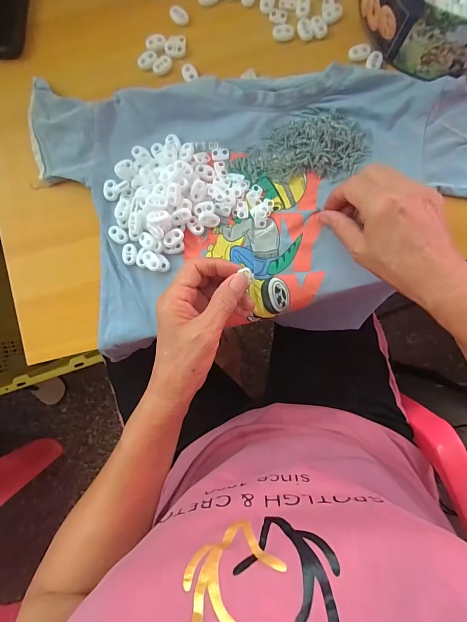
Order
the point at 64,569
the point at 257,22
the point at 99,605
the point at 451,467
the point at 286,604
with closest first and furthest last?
the point at 286,604 < the point at 99,605 < the point at 64,569 < the point at 257,22 < the point at 451,467

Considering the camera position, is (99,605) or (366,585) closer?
(366,585)

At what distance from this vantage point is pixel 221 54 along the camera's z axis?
0.351 m

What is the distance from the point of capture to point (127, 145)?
13.85 inches

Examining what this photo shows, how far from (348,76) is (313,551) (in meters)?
0.407

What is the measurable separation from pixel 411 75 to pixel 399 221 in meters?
0.195

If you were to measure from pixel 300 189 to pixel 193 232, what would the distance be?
0.400 ft

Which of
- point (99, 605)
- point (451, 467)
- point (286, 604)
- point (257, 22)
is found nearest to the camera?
point (286, 604)

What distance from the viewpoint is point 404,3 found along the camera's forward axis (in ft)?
0.958

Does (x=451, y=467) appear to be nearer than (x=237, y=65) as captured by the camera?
No

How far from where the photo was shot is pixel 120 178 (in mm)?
349

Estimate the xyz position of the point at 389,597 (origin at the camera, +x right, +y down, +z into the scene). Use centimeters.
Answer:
(7.3, 13.5, 16.0)

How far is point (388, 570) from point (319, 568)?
0.033m

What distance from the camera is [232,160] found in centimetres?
35.1

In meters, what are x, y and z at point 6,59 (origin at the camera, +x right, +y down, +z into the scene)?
(-0.247, -0.273, 0.350)

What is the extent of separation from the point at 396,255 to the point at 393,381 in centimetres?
25.3

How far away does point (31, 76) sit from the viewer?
348 mm

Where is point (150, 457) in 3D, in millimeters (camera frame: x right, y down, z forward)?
(-76, 134, 304)

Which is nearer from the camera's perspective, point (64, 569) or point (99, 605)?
point (99, 605)

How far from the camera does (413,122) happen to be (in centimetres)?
34.2

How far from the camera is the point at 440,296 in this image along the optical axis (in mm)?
267

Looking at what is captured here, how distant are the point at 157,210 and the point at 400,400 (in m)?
0.407

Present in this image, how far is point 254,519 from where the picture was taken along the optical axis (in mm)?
214
